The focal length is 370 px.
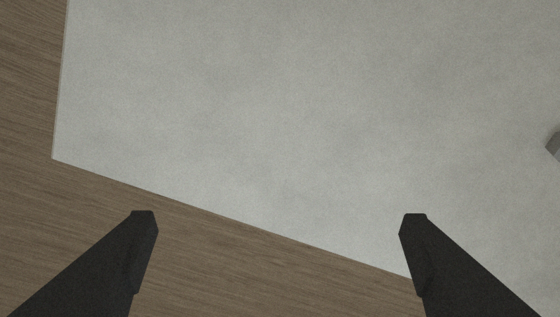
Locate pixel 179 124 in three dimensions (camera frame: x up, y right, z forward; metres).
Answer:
(0.021, -0.063, 0.232)

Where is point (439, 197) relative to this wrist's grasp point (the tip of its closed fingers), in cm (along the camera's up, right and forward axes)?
(-0.7, 11.3, 13.9)

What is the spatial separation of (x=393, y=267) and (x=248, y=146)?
0.543ft

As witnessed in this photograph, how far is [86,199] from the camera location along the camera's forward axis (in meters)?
1.335

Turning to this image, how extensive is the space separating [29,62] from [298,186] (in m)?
1.081

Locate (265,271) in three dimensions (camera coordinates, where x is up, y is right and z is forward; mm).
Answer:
(-473, -62, 1552)

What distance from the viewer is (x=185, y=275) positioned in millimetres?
1585

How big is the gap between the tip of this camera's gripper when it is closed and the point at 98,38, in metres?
0.152

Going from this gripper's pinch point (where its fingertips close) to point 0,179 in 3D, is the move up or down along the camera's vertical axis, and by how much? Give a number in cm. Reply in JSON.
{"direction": "down", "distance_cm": 5.1}

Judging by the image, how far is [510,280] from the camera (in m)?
0.315

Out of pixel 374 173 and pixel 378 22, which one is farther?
pixel 374 173

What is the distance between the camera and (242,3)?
188 mm

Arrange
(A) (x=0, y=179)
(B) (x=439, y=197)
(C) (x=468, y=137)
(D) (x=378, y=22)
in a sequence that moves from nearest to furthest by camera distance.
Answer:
(D) (x=378, y=22) → (C) (x=468, y=137) → (B) (x=439, y=197) → (A) (x=0, y=179)

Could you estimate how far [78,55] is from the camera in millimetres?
207

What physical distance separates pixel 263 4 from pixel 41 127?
1.214m

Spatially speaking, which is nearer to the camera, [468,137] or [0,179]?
[468,137]

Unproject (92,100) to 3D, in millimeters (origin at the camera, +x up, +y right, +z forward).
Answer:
(35, -113, 224)

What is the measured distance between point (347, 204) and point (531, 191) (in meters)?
0.126

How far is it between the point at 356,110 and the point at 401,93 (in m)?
0.027

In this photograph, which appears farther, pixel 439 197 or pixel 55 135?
pixel 439 197

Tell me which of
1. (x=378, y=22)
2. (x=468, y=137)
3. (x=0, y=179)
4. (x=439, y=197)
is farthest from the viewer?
(x=0, y=179)

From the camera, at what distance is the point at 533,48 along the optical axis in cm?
19.7

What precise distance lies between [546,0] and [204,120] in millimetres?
192

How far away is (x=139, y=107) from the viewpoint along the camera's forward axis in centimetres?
22.6

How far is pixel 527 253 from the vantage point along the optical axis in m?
0.294

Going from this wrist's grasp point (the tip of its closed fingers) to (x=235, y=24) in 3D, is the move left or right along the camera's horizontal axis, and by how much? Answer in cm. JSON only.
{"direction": "left", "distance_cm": 2.3}

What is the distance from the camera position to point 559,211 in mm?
266
